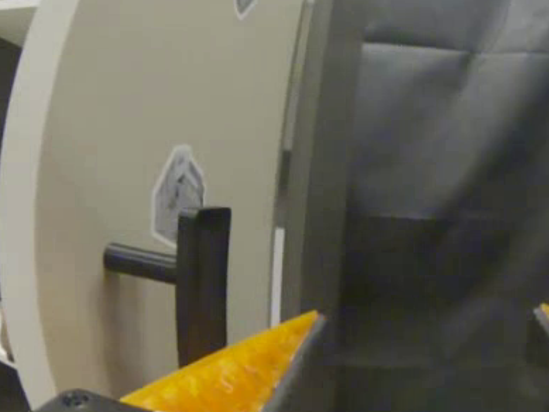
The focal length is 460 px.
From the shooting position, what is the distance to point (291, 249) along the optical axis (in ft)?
1.102

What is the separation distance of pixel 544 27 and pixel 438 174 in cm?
40.5

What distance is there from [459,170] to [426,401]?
21.51 inches

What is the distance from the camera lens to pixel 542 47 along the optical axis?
698 millimetres

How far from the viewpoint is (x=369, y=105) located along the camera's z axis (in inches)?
31.80

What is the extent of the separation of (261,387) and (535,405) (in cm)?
91.9

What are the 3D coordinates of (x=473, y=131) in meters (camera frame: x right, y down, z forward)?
(0.358, -0.150, 0.748)

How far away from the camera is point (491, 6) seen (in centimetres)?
73.8

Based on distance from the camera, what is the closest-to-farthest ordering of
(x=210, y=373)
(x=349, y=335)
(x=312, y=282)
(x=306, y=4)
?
1. (x=210, y=373)
2. (x=306, y=4)
3. (x=312, y=282)
4. (x=349, y=335)

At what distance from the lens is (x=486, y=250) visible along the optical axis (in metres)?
0.764

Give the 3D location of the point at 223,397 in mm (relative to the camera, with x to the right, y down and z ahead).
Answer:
(-17, 57, 109)

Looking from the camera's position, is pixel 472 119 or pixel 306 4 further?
pixel 472 119

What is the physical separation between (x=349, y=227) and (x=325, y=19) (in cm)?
56.5

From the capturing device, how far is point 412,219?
2.631ft

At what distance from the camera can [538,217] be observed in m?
0.728

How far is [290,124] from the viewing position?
0.337 metres

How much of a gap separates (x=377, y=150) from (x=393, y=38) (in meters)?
0.250

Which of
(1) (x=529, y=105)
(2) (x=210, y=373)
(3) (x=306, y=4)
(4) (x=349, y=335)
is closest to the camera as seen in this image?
(2) (x=210, y=373)

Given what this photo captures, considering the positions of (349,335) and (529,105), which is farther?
(349,335)

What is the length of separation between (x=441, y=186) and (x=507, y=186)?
0.413 ft

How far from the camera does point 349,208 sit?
83.3 centimetres

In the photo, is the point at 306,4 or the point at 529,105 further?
the point at 529,105

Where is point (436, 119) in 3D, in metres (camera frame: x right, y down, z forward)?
(0.296, -0.180, 0.774)
